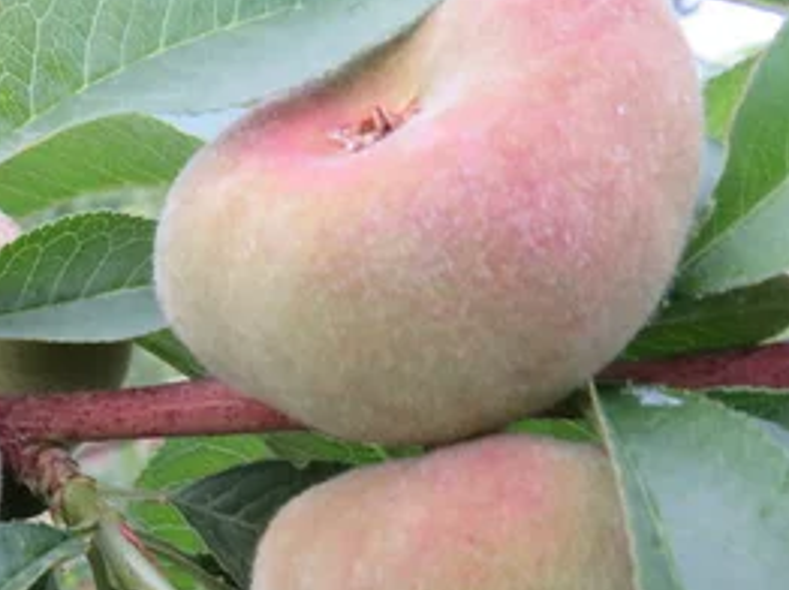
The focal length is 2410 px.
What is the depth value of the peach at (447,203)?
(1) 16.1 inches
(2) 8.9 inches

2

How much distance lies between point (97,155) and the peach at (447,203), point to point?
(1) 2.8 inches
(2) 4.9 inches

1

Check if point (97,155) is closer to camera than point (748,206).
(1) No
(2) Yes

1

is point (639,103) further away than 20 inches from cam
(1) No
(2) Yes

1

